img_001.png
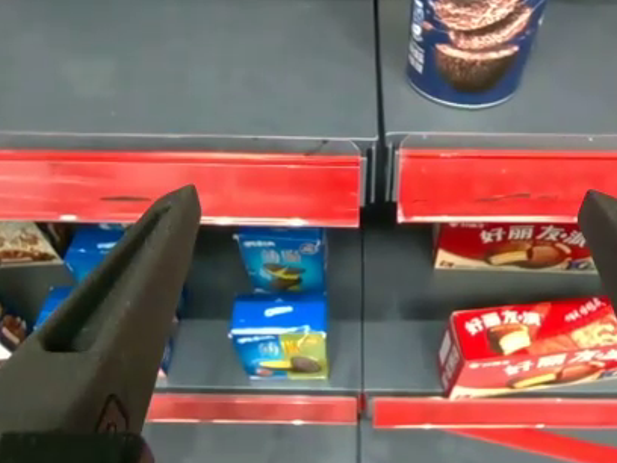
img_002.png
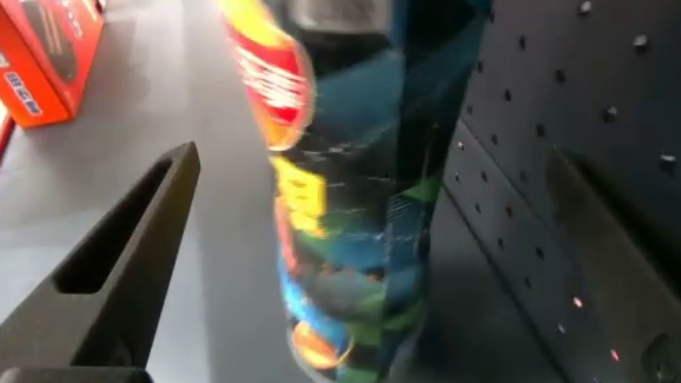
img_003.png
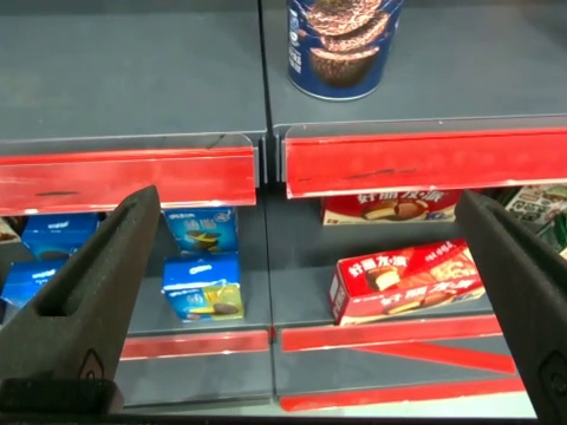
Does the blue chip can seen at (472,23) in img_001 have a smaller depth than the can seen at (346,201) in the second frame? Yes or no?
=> No.
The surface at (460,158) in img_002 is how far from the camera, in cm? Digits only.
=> 23.7
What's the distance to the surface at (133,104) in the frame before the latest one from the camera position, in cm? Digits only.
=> 37.0
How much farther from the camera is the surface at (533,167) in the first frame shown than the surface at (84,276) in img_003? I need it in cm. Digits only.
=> 15.3
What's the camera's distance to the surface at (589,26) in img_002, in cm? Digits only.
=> 12.6
